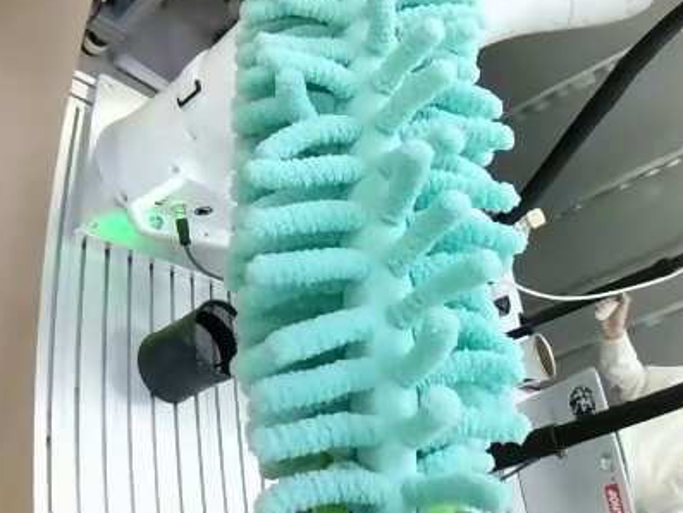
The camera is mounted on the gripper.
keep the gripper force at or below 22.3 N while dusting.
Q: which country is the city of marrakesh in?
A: morocco
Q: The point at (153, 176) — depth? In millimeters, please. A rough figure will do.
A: 660 mm.
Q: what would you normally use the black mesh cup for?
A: it's normally used for holding pens and other small desk items.
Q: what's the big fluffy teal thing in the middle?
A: a duster
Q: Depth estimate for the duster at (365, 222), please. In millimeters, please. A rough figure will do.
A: 122 mm.
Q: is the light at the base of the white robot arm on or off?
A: on, glowing green
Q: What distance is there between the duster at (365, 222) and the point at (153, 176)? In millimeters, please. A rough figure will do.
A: 584 mm.
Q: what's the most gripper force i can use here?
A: 22.3 N
